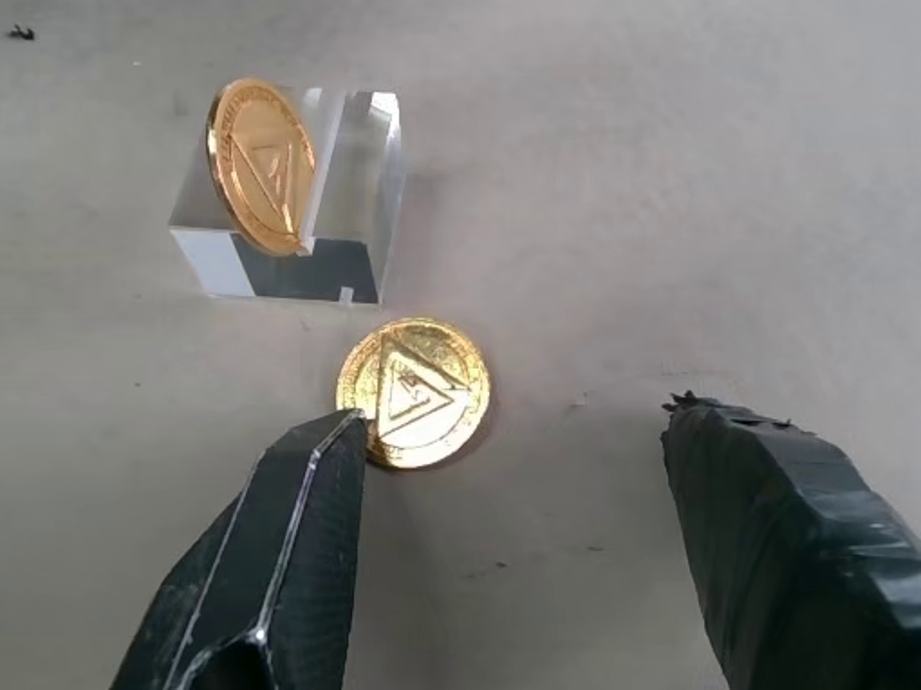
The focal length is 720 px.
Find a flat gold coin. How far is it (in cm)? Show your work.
Location: (414, 394)
Edge pixels: (375, 331), (457, 452)
Size in pixels = √((457 - 375)² + (452 - 331)²) = 146 px
Real size ≈ 2.3 cm
Depth = focal length × real size / size in pixels = 720 × 2.3 / 146 = 11.3 cm
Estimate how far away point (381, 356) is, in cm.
10.8
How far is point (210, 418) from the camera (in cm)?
11.0
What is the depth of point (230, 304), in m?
0.12
